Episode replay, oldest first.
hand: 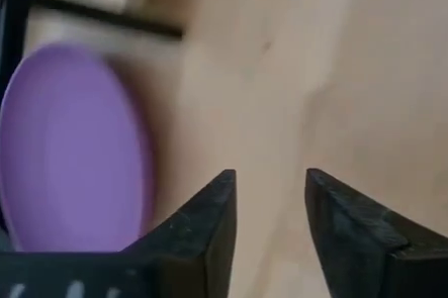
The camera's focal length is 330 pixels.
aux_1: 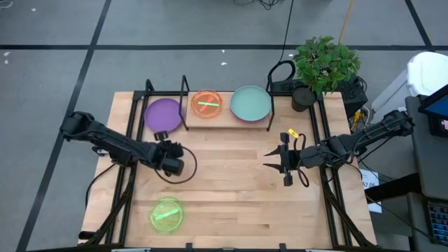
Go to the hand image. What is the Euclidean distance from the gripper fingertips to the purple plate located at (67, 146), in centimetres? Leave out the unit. 21.8
